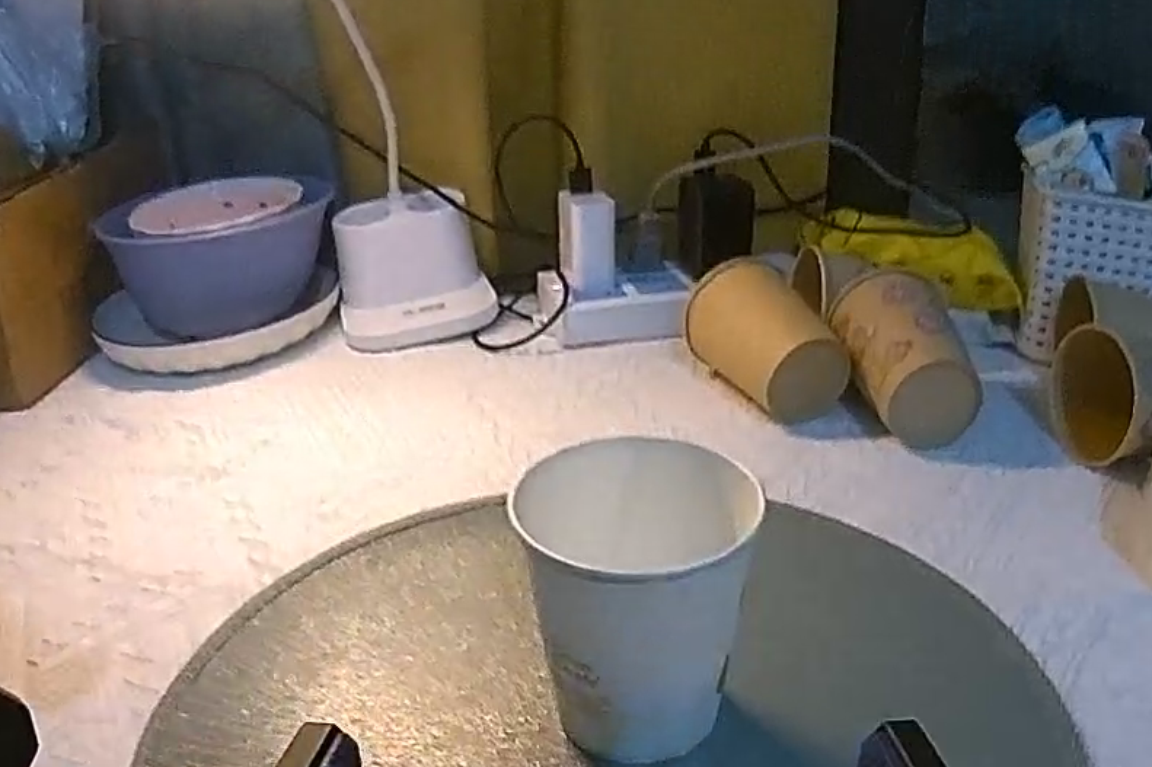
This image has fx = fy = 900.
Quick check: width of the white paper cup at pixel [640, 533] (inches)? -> 2.3 in
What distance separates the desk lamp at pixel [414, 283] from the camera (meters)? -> 0.574 m
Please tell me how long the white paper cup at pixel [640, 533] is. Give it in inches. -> 3.8 in
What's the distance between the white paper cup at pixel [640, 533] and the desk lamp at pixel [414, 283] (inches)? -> 14.0 in
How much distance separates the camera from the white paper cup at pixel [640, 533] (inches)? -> 11.2 in
